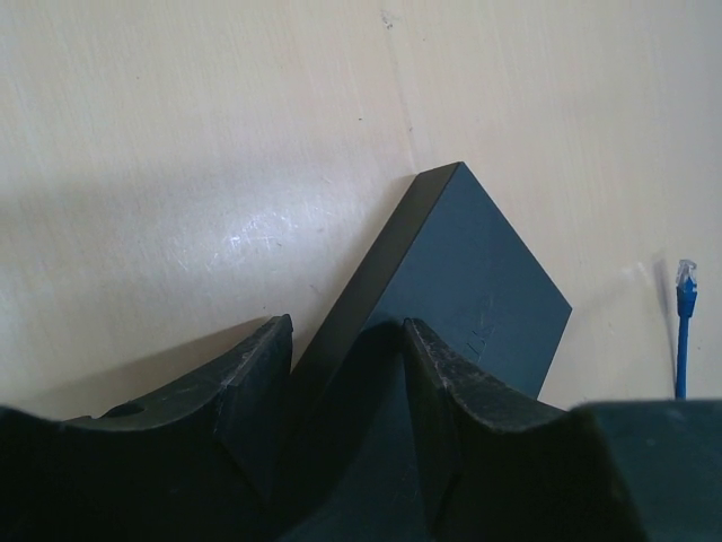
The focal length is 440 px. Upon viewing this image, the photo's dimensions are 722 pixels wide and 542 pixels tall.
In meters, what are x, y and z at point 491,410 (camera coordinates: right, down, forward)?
(0.021, 0.022, 0.071)

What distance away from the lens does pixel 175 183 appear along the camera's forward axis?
0.428 ft

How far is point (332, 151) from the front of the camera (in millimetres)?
162

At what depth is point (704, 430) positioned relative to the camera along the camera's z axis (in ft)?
0.11

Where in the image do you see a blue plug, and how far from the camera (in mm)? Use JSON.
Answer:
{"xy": [684, 277], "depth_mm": 322}

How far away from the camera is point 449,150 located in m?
0.20

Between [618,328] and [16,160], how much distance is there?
0.32 m

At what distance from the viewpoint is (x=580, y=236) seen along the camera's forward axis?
0.26 meters

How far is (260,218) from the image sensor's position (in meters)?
0.15

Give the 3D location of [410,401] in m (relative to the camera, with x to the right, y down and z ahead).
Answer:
(0.015, 0.040, 0.144)

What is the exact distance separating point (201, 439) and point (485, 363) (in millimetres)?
124

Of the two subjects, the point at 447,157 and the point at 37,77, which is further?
the point at 447,157

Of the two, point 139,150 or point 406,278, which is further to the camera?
point 406,278

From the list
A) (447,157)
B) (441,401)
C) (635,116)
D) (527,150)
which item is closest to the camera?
(441,401)

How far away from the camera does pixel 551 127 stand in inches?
9.63

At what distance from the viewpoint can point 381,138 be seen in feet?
0.58

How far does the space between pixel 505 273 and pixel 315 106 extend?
0.10m

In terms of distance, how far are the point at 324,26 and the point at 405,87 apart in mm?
41
